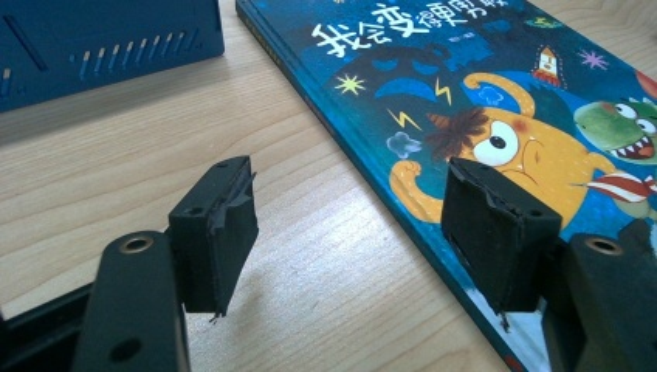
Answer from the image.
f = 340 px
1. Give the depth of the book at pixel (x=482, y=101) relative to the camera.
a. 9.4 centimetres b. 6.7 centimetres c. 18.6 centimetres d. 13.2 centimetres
c
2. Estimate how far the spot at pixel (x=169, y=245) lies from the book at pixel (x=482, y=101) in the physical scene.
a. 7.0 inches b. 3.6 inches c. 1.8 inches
a
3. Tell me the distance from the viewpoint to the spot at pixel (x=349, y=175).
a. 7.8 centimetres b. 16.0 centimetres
b
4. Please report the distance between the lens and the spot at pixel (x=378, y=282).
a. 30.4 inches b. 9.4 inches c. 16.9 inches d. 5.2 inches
d
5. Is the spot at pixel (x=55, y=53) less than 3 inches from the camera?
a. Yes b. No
b
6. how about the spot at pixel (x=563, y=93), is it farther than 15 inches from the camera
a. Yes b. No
b
